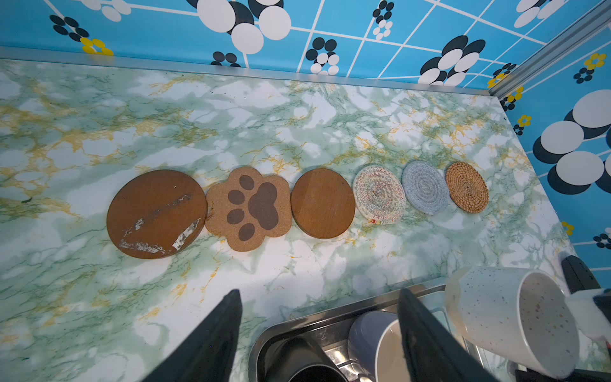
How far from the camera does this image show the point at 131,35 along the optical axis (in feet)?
1.134

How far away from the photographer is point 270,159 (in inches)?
14.28

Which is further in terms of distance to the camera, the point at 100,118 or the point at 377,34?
the point at 377,34

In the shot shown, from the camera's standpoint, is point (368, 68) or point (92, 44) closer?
point (92, 44)

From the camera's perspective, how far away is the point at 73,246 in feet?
0.827

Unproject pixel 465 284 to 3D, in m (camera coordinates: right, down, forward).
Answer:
(0.181, 0.119, 0.259)

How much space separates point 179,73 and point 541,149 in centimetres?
89.0

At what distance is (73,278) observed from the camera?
243 mm

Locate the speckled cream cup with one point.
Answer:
(506, 316)

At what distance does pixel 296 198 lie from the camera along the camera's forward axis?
13.48 inches

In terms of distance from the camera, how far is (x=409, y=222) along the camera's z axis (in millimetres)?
395

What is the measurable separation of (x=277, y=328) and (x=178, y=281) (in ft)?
0.455

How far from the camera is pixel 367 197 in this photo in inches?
15.02

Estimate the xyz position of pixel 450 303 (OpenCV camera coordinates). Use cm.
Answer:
(17.1, 14.8, 27.1)

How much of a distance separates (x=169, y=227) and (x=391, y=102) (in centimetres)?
47.6

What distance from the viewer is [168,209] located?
28.7 centimetres

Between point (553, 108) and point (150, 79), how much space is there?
92.4 cm

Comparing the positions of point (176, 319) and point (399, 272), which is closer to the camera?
point (176, 319)
